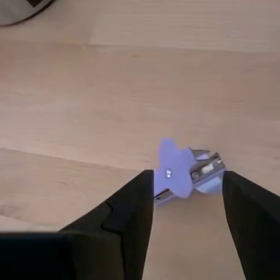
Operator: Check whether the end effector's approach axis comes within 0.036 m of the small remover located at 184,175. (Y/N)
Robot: Y
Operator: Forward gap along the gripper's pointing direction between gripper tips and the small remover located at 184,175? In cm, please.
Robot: 3.5 cm
